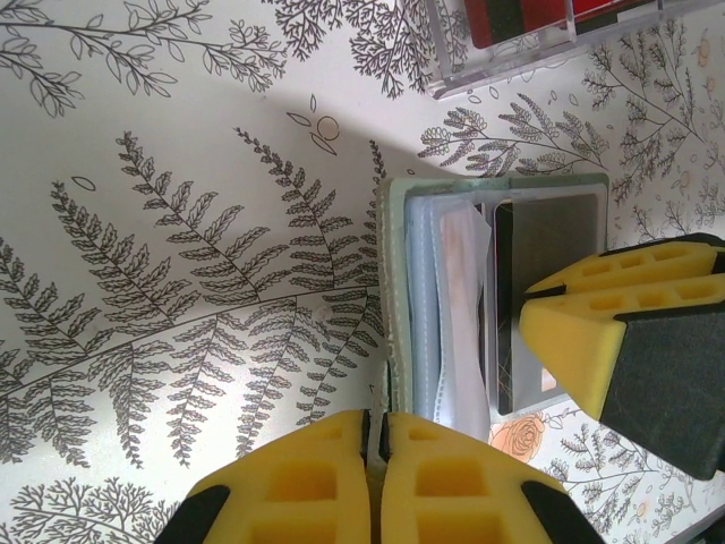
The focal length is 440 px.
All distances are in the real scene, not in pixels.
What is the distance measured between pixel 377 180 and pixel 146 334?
84 millimetres

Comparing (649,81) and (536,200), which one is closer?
(536,200)

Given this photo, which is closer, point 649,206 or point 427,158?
point 427,158

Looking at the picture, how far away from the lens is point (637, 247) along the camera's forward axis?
16.8 centimetres

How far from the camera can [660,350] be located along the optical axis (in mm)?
122

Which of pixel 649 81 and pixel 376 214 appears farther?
pixel 649 81

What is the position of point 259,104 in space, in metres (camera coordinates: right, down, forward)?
(-0.030, -0.048, 0.125)

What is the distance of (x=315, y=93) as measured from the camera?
0.133 m

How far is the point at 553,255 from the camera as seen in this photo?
0.588 feet

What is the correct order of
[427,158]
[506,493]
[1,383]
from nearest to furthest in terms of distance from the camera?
[506,493] < [1,383] < [427,158]

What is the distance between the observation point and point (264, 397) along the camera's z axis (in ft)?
0.452

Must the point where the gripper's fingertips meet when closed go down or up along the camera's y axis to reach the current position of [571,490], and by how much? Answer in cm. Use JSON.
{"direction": "down", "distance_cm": 8.1}

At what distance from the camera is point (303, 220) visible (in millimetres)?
136

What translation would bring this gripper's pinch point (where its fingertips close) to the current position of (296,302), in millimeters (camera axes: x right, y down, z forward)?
(-24, -25, 45)

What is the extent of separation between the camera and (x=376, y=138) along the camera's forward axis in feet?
0.476

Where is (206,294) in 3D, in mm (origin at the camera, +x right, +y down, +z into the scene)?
(-45, 6, 125)

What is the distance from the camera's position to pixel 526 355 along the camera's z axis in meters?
0.178

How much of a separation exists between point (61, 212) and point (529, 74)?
16.8 centimetres

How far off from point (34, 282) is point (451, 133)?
0.134m

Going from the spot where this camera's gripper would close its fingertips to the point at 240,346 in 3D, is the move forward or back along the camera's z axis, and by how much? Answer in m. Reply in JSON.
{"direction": "forward", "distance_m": 0.038}

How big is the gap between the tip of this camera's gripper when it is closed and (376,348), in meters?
0.063

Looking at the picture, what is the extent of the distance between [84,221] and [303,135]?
63 mm

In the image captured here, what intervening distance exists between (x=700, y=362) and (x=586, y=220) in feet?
0.280

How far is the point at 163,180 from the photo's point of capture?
0.378ft

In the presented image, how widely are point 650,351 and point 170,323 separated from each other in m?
0.134

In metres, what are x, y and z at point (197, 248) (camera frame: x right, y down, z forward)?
(-0.047, -0.007, 0.122)

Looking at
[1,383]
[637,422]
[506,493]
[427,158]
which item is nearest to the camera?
[506,493]
